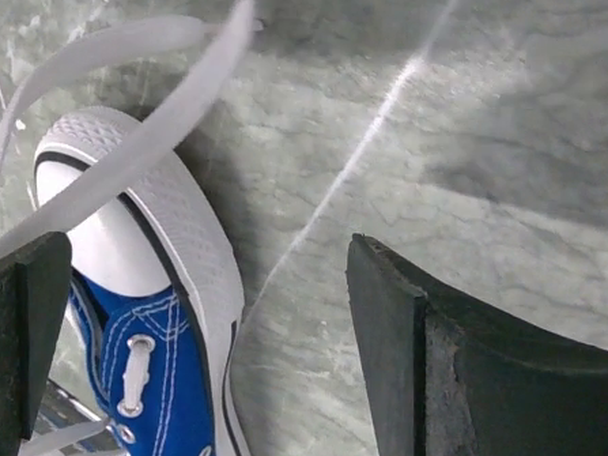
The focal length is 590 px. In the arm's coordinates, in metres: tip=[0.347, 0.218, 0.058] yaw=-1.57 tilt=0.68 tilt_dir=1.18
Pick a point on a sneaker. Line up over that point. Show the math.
Sneaker: at (158, 293)
Going straight down, the gripper lands at: (307, 157)
Offset right in the image ≈ -0.033 m
Offset up in the image ≈ -0.049 m
Image right, in the arm's axes = (cos(yaw), sin(yaw)) = (cos(-1.57), sin(-1.57)) = (0.001, -1.000)
Image up, in the arm's axes = (-sin(yaw), cos(yaw)) = (1.000, 0.001)
Move = offset right × image right + offset up × image up = -0.033 × (0.001, -1.000) + (-0.049) × (1.000, 0.001) = (-0.049, 0.033) m
New position = tip + move = (0.347, 0.218) + (-0.049, 0.033) = (0.298, 0.251) m
Distance to move = √((-0.049)² + 0.033²) = 0.059 m
Lined up already (within 0.02 m)? 0.059 ≥ 0.02, so no
